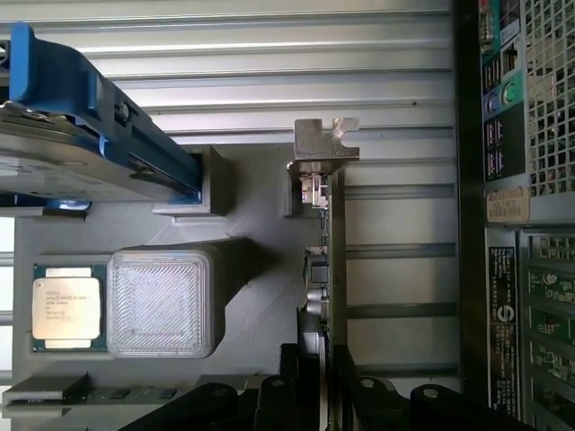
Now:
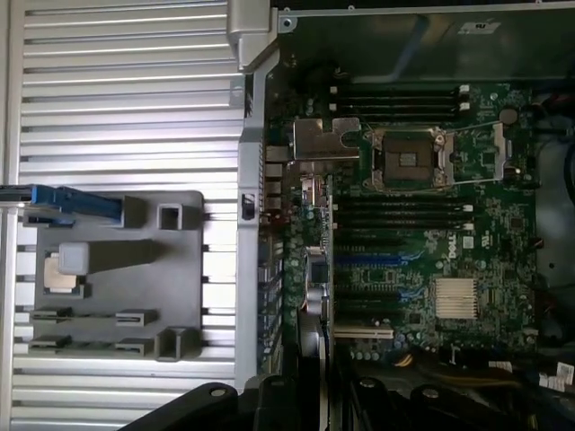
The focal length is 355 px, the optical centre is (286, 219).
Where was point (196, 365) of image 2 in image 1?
out of view
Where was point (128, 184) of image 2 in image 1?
[197, 132]
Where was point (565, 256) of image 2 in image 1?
out of view
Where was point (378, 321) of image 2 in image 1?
out of view
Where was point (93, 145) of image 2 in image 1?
[125, 60]
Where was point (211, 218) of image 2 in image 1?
[363, 195]
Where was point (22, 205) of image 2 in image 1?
out of view
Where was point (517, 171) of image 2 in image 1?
out of view
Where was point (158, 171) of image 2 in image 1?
[255, 106]
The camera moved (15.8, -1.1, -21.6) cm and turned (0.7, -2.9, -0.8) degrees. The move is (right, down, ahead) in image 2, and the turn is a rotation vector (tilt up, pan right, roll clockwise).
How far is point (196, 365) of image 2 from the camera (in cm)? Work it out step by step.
Match in image 1: out of view, so can't triangulate
Estimated depth ~ 43.6 cm
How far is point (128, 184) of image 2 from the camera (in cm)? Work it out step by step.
Match in image 1: (197, 132)
Lens distortion: small
Without the rotation = (197, 132) rotated by (-0.7, 2.9, 0.8) degrees = (217, 136)
Parallax in x = 217 - 128 = 89 px
Pixels from centre = 217 - 286 = -69 px
Depth = (focal length * move right - pixels from centre * move ahead) / parallax = (355 * 15.8 - (-69) * (-21.6)) / 89 = (5609 - 1490.4) / 89 = 4118.6 / 89 = 46.3 cm
